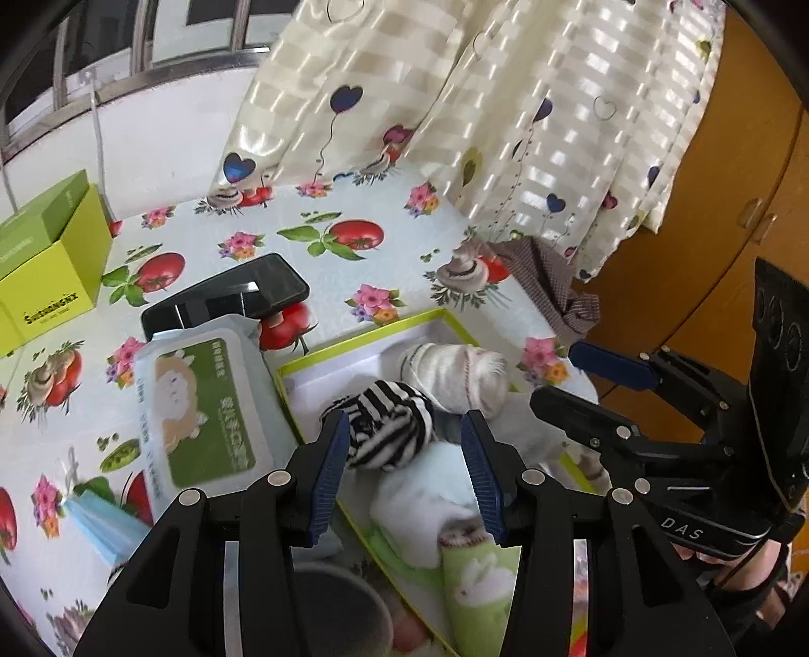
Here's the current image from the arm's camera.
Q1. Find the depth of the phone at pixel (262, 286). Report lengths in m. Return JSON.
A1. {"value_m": 0.27}

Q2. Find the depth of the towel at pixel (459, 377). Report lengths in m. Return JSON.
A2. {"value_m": 0.18}

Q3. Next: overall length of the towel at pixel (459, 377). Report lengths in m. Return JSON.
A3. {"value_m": 0.07}

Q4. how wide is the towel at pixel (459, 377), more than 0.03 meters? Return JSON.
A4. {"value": true}

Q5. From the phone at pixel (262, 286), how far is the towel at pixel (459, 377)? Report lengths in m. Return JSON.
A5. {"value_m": 0.20}

